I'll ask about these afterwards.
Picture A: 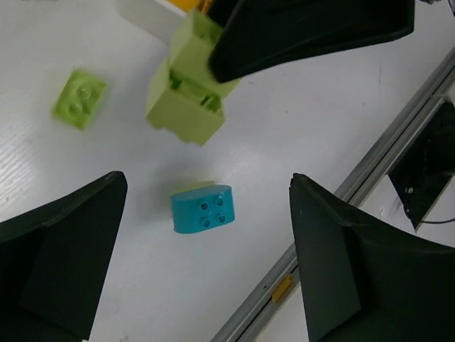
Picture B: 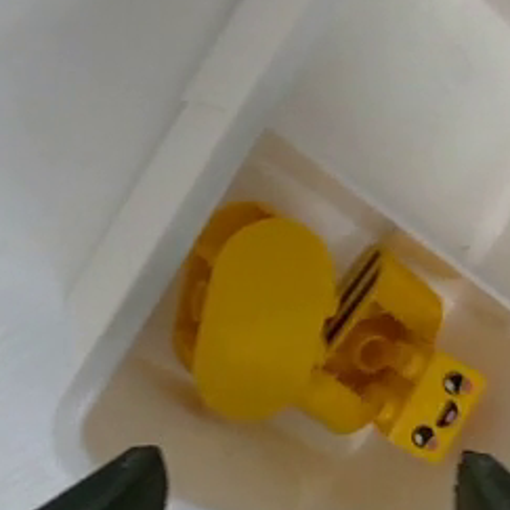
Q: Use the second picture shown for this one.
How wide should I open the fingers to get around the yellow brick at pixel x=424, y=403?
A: About 0.8 inches
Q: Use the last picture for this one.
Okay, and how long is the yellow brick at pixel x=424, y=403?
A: About 1.3 inches
